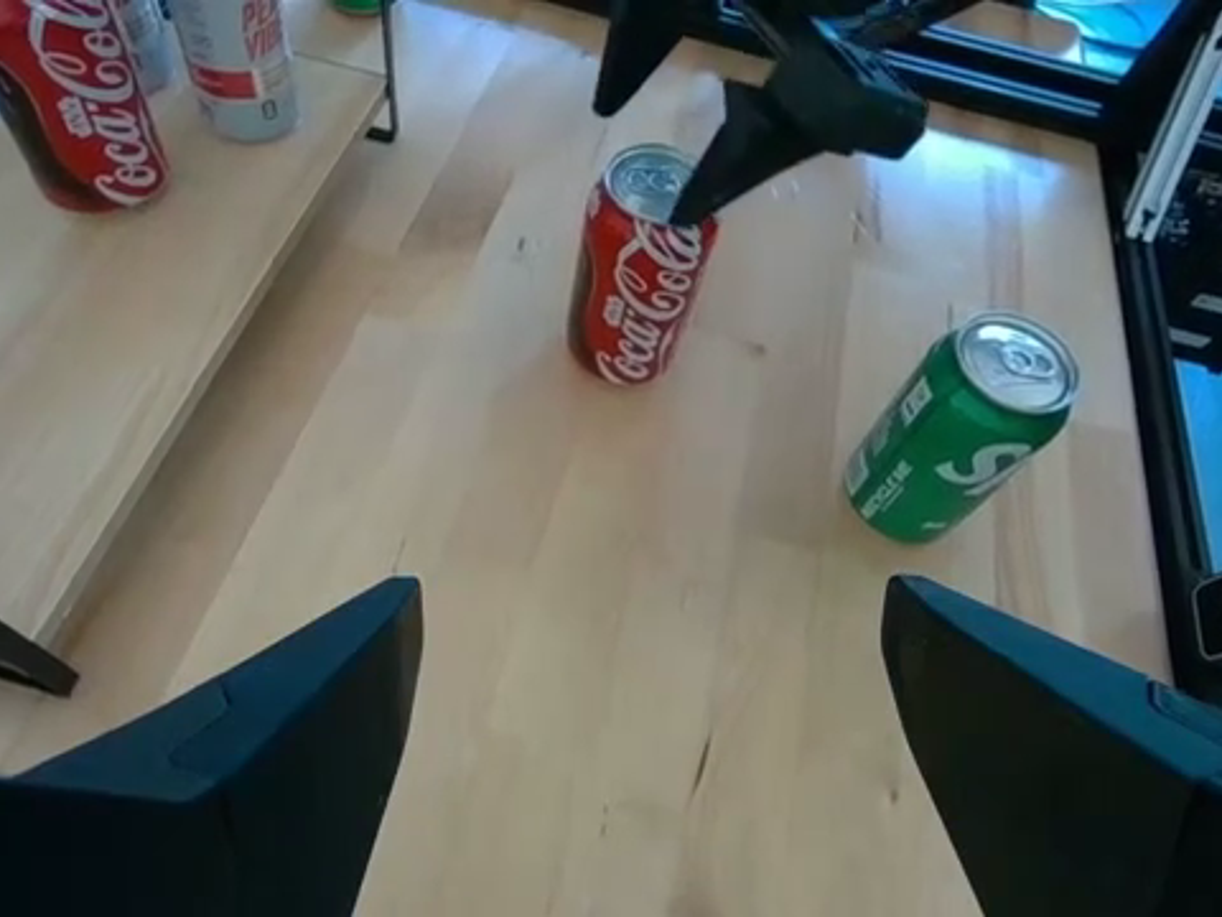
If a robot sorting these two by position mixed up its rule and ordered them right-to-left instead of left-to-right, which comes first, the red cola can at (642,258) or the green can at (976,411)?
the green can

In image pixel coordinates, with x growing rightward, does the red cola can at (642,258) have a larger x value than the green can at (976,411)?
no

